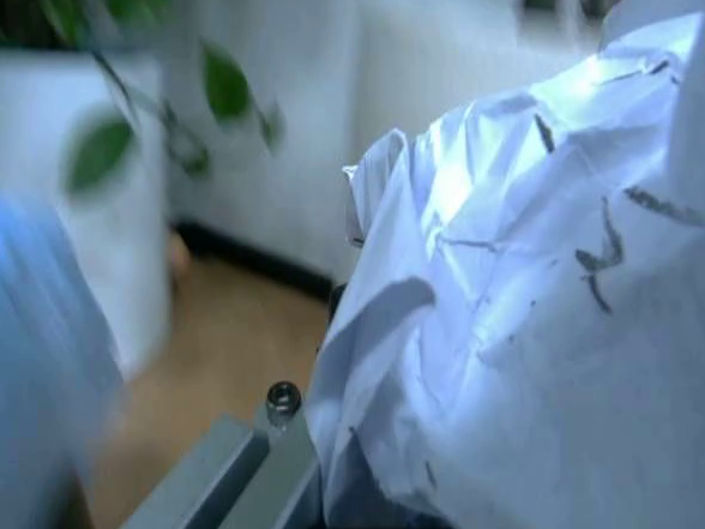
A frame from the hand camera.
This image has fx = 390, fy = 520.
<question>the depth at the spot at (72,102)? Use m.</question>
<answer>That's 0.486 meters.</answer>
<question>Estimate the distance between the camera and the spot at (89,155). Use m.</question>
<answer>Close to 0.412 meters.</answer>
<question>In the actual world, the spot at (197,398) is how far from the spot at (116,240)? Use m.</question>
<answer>Looks like 0.254 meters.</answer>
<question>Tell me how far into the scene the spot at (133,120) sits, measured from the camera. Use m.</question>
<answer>Close to 0.548 meters.</answer>
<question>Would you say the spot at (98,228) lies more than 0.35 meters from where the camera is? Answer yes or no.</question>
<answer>Yes</answer>
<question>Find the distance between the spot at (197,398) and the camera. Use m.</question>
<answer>Roughly 0.699 meters from the viewpoint.</answer>
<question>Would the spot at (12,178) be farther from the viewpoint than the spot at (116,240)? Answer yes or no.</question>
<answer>No</answer>
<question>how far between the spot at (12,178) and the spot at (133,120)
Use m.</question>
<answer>Just about 0.157 meters.</answer>
